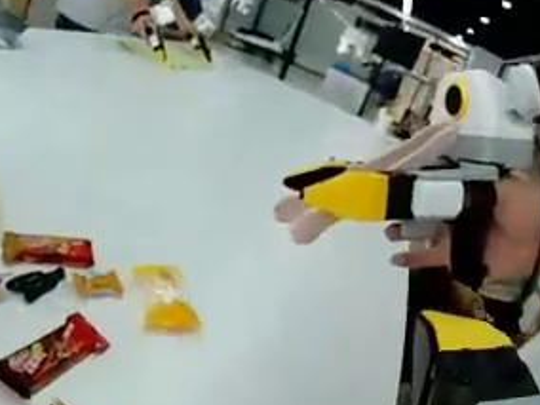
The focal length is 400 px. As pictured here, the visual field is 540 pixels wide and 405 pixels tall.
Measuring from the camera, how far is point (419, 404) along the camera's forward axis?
93mm

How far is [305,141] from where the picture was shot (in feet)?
3.438

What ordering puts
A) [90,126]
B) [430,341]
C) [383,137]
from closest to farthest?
[430,341]
[90,126]
[383,137]

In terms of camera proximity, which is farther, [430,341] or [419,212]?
[419,212]

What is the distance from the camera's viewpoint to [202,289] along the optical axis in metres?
0.386

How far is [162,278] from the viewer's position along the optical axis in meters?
0.354

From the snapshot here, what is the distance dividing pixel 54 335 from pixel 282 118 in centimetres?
99.1

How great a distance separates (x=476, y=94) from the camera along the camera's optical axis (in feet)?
0.829

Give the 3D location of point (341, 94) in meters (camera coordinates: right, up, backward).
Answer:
(0.940, 1.334, -4.969)

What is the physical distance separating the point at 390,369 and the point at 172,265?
26.0cm

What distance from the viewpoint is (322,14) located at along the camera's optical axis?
5821mm

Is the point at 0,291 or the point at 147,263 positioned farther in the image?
the point at 147,263

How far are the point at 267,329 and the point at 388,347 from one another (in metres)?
0.155

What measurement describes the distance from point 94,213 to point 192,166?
0.773 feet

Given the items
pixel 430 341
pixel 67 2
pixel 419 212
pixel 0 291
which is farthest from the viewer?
pixel 67 2

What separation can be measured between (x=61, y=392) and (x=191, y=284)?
0.591 ft

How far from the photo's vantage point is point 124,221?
42.0 centimetres

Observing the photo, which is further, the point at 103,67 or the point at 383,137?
the point at 383,137

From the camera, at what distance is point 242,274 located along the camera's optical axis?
437 millimetres

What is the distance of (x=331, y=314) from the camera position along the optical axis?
44.2cm

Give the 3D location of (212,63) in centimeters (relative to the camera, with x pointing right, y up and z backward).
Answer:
(-22.6, 55.9, -155.2)

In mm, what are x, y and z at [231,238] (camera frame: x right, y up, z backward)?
(-47, -44, -492)

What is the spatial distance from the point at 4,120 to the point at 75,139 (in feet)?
0.363
